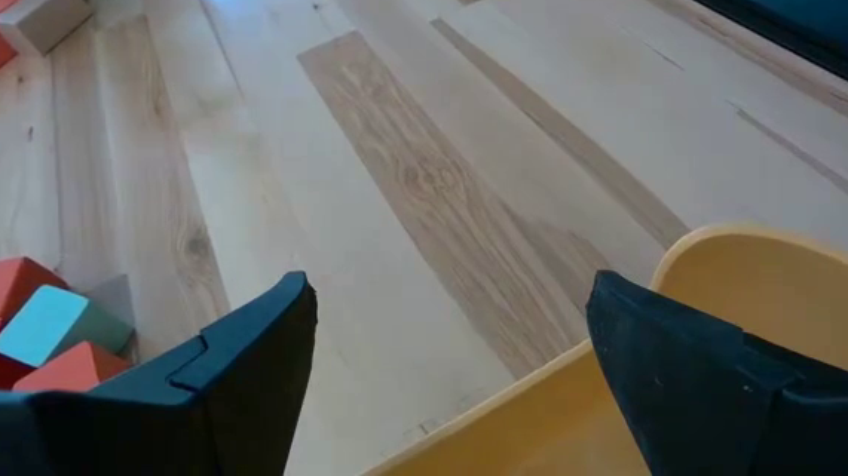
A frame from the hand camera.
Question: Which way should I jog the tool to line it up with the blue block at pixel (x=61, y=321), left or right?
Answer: Left.

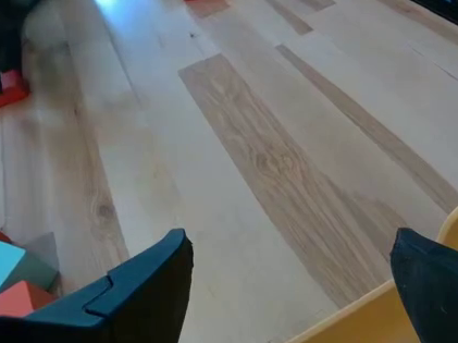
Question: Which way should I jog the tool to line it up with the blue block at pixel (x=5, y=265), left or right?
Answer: Left.

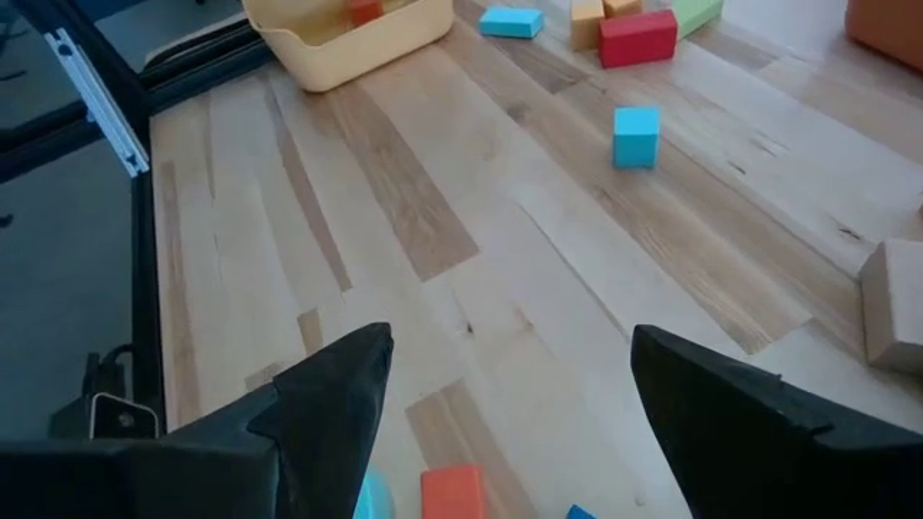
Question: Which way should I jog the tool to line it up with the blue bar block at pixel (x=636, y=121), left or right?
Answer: Right.

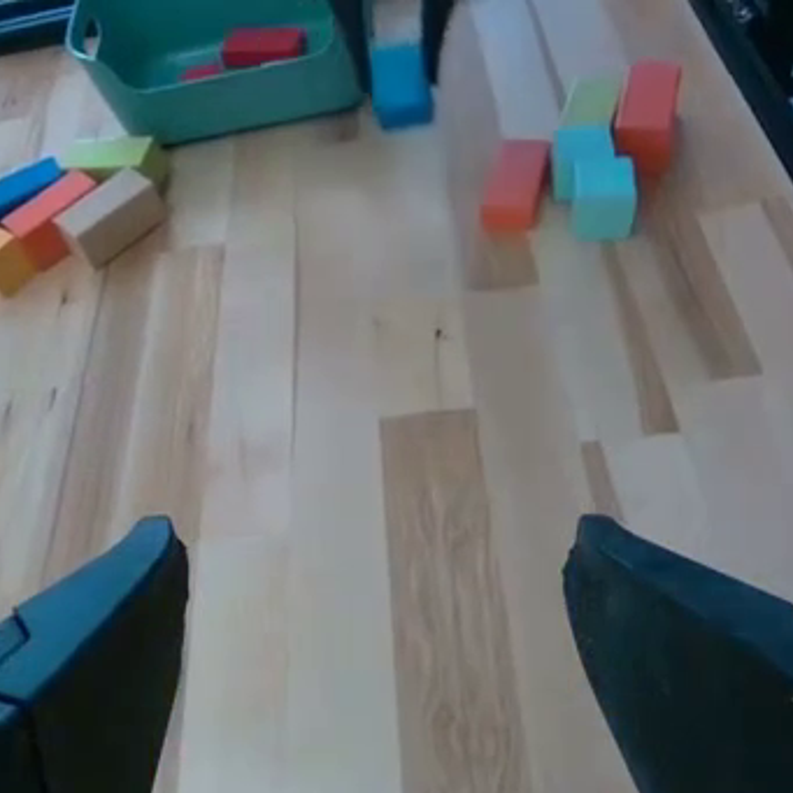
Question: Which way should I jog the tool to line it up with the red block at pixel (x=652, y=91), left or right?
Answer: Right.

